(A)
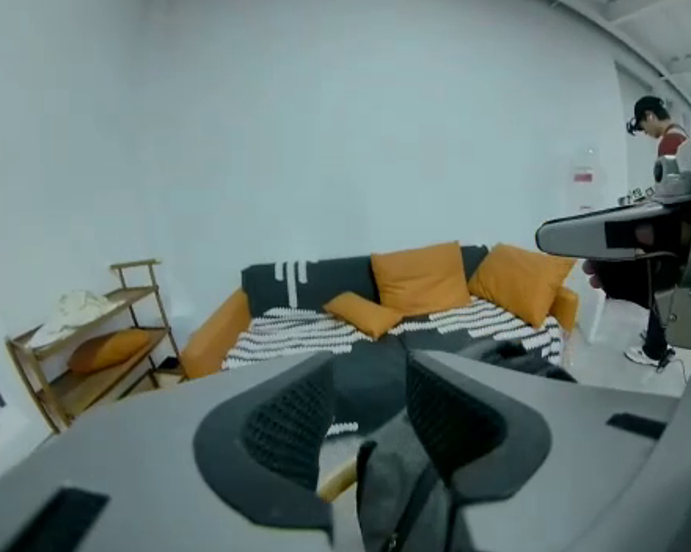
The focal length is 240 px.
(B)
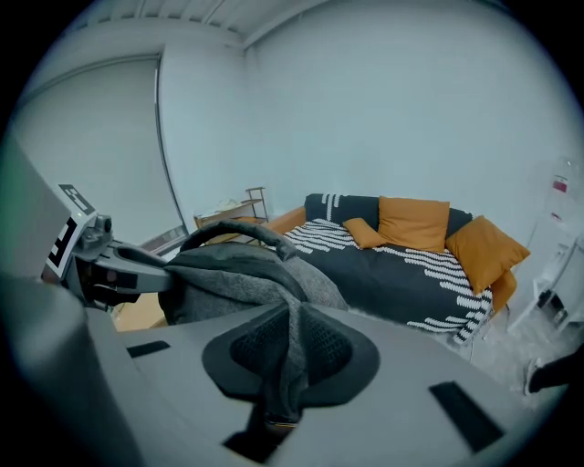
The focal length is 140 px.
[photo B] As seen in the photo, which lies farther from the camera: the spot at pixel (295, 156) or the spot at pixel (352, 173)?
spot at pixel (295, 156)
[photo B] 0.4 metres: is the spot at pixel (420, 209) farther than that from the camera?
yep
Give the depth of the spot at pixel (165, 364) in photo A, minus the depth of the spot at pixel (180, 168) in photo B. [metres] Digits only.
0.45
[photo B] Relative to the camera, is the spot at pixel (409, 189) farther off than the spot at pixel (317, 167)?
nope
